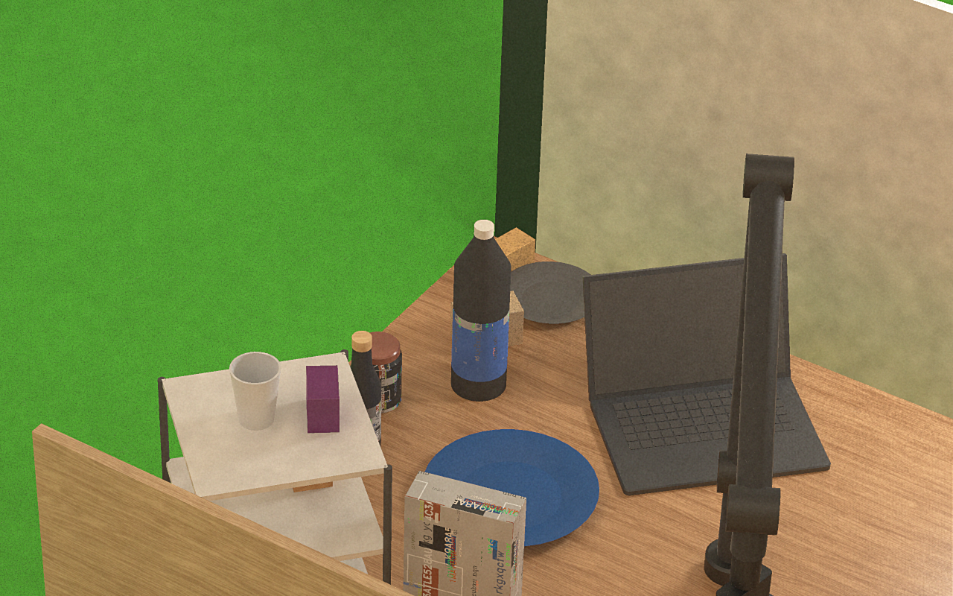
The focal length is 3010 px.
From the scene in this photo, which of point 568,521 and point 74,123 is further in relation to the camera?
point 74,123

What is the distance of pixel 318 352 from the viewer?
617.3 centimetres

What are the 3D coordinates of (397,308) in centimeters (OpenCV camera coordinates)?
(-16.6, 2.1, 629.7)

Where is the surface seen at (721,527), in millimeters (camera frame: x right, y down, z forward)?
(356, 334, 4376)

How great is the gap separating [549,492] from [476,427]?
18.9 centimetres

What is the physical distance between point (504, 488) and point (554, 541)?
0.134m

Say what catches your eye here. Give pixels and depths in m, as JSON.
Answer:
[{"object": "box", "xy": [322, 398], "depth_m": 4.148}]

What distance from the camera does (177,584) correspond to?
4.075m

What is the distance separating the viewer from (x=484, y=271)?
4588 mm

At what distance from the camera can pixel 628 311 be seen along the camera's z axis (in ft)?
15.417

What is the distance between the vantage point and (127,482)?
13.179 feet

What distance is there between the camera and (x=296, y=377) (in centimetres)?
428.1

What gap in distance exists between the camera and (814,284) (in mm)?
4996

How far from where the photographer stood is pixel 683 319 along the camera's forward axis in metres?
4.722

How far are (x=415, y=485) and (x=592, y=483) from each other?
1.350 feet

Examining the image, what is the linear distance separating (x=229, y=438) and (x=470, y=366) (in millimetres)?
625

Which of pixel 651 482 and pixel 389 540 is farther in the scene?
pixel 651 482

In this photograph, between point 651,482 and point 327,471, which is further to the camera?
point 651,482
